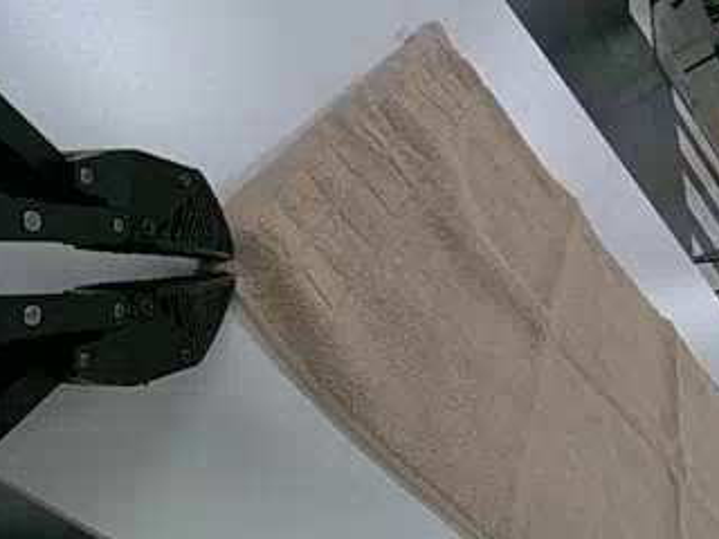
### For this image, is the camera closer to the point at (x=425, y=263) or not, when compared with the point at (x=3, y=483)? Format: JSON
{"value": false}

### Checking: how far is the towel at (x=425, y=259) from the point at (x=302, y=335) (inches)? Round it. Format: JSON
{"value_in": 4}

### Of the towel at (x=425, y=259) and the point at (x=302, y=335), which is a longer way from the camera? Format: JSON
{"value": "towel at (x=425, y=259)"}

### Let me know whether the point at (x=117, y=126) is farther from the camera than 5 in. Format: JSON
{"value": true}

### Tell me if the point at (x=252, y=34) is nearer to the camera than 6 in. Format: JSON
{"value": false}

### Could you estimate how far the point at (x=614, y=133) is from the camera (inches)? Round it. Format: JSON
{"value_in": 134}

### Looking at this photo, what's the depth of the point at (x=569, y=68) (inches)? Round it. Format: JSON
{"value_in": 129}

